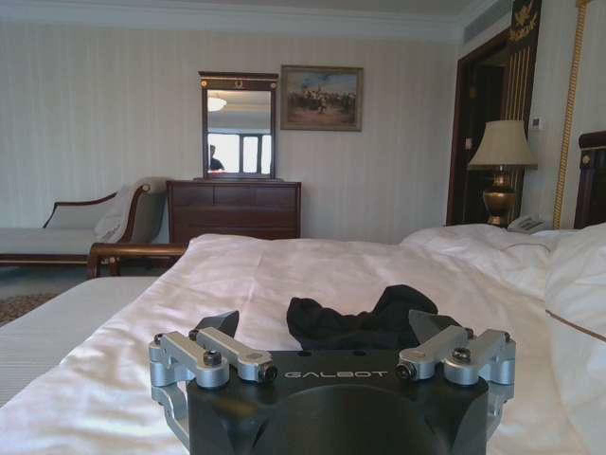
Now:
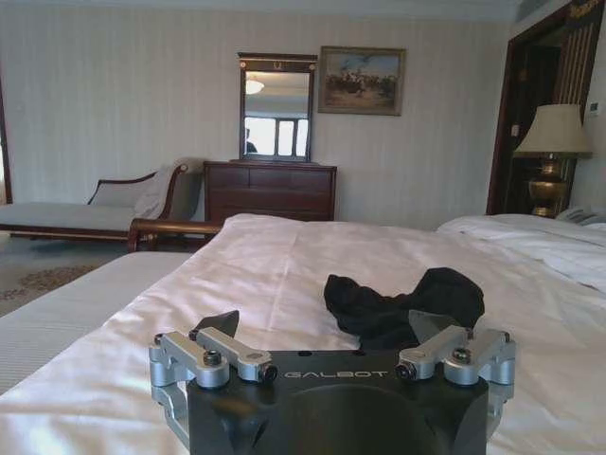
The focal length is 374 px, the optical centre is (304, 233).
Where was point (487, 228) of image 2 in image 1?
[445, 240]
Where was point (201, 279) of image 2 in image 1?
[164, 306]
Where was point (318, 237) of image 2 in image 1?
[283, 256]
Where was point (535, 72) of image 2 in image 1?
[483, 89]
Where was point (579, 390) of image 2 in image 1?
[524, 397]
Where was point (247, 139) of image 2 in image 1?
[211, 156]
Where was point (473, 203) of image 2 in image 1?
[433, 213]
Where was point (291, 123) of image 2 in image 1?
[255, 139]
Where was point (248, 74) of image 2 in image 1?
[210, 92]
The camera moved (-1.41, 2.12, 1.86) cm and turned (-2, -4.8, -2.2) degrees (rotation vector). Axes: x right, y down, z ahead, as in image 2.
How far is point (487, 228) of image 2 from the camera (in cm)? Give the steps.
Match in image 1: (445, 240)
Lens distortion: small
Corrected for the turn = (445, 240) rotated by (2, 4.8, 2.2) degrees = (482, 233)
Parallax in x = 482 − 487 = -5 px, too small to triangulate
Depth by eye ≈ 152.9 cm
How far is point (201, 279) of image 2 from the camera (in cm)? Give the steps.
Match in image 1: (164, 306)
Lens distortion: small
Corrected for the turn = (164, 306) rotated by (2, 4.8, 2.2) degrees = (197, 286)
Parallax in y = 286 − 279 = 7 px, too small to triangulate
Depth by eye ≈ 83.8 cm
